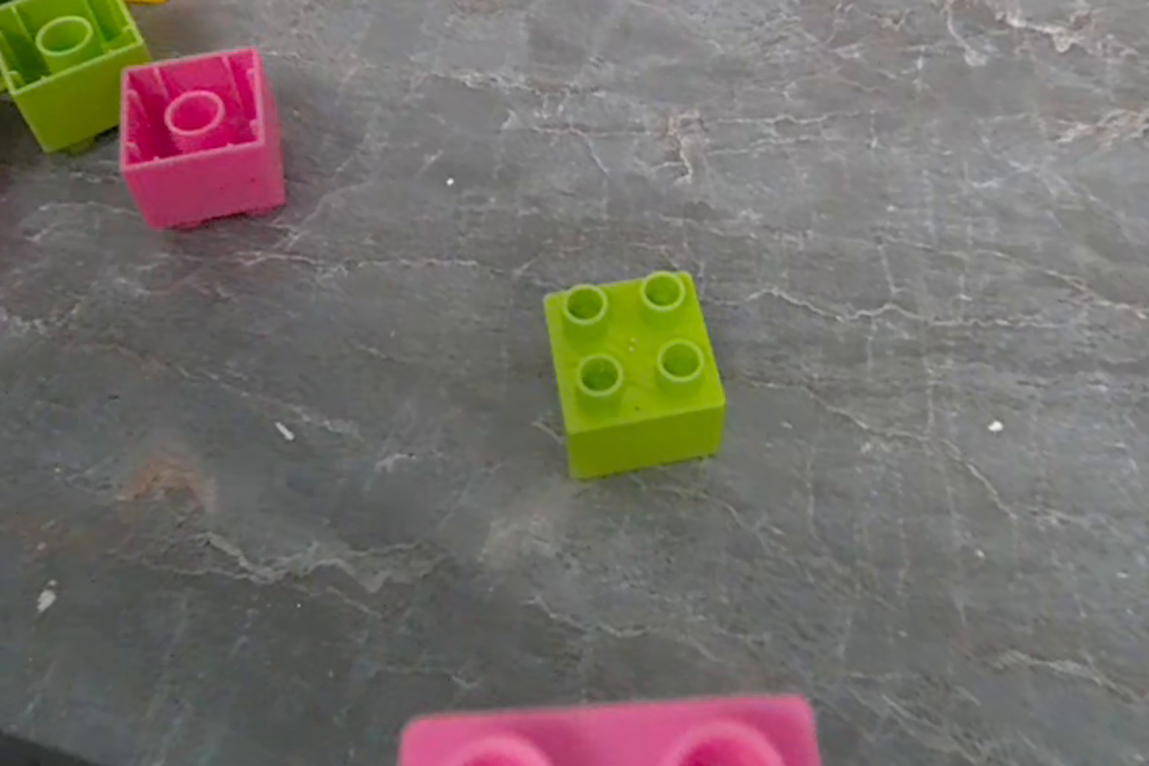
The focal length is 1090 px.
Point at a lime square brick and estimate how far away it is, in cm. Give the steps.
Pixel: (633, 349)
Edge pixels: (619, 282), (653, 463)
Span in the image = sqrt((653 - 619)^2 + (463 - 282)^2) = 184 px
Real span ≈ 3.6 cm
Depth = focal length * real span / span in the image = 1090 * 3.6 / 184 = 21.3 cm
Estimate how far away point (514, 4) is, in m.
0.307
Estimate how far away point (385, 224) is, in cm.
26.4
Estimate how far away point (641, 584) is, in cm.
21.4
